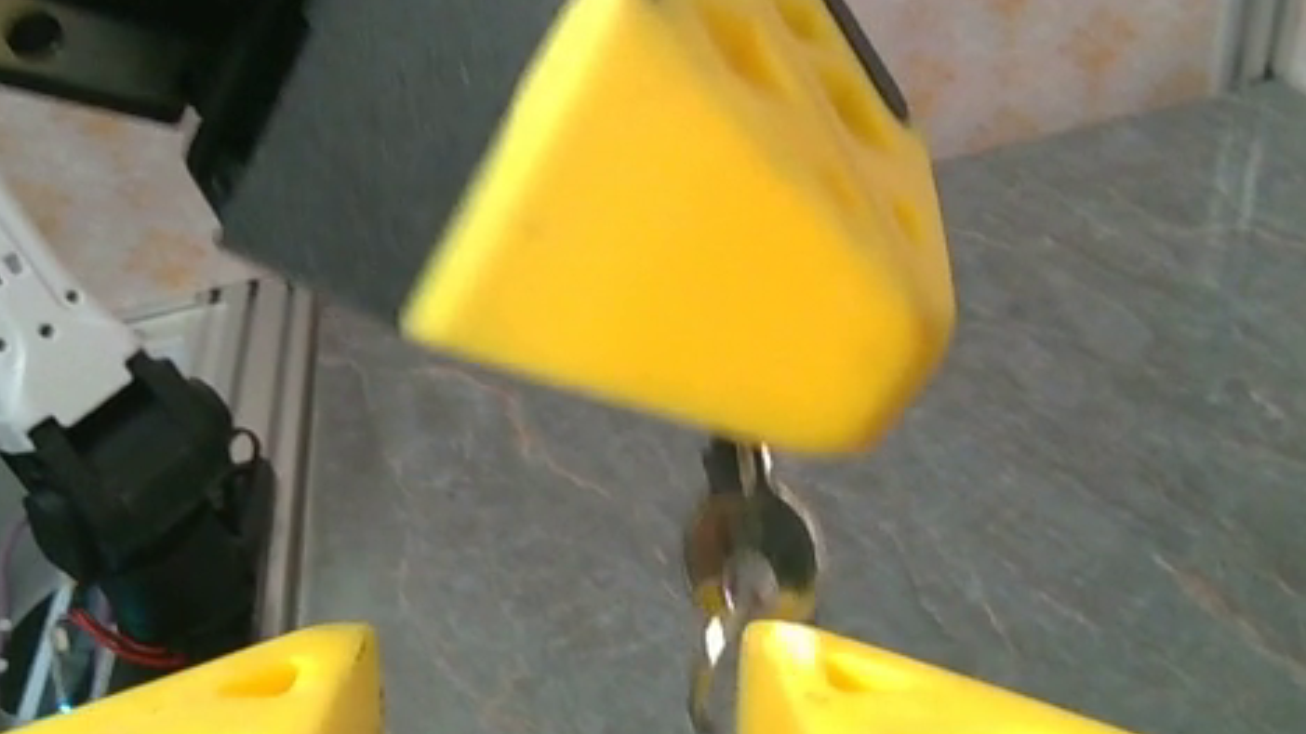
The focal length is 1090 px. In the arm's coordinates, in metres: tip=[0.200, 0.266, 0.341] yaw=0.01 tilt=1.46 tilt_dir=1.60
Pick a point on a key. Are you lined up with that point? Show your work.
Key: at (743, 567)
Going straight down, the gripper lands: below the image
Error right in the image ≈ 0.017 m
Error up in the image ≈ 0.007 m
Image right, in the arm's axes = (cos(yaw), sin(yaw)) = (cos(0.01), sin(0.01)) = (1.000, 0.010)
Image up, in the arm's axes = (-sin(yaw), cos(yaw)) = (-0.010, 1.000)
Move = error right × image right + error up × image up = 0.017 × (1.000, 0.010) + 0.007 × (-0.010, 1.000) = (0.017, 0.007) m
Target = tip + move = (0.200, 0.266) + (0.017, 0.007) = (0.217, 0.273) m
Length of the move = √(0.017² + 0.007²) = 0.018 m
Lined up (within 0.02 m)? 0.018 < 0.02, so yes
